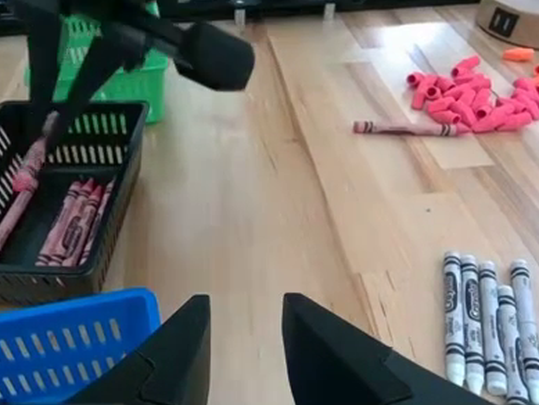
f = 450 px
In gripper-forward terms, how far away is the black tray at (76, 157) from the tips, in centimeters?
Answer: 24.5 centimeters.
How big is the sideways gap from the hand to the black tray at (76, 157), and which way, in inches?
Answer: It's 4.4 inches to the left.
